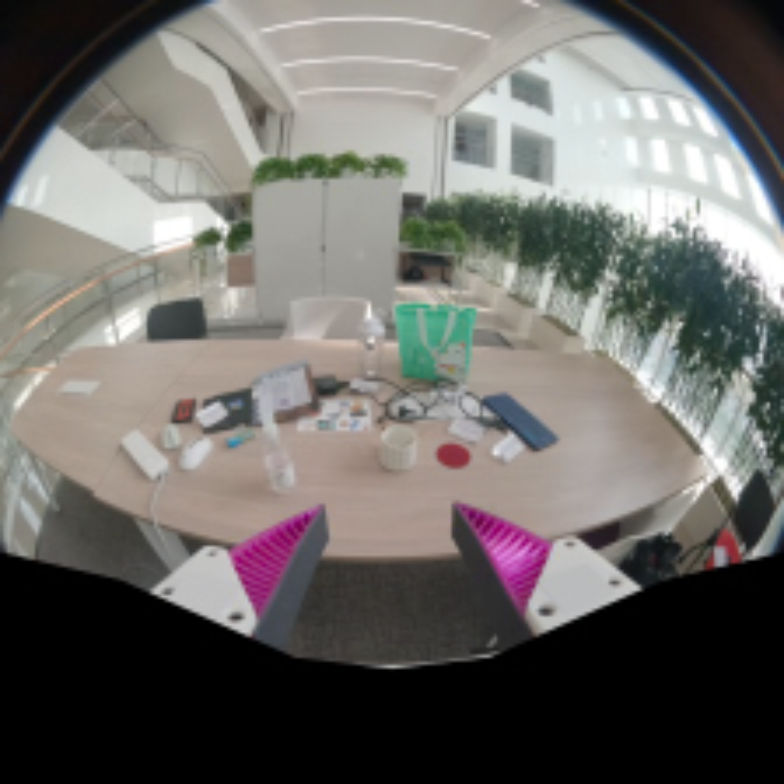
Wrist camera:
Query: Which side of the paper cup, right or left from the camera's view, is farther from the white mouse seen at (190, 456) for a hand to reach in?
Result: Right
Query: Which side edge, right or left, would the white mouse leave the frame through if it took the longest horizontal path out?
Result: Right
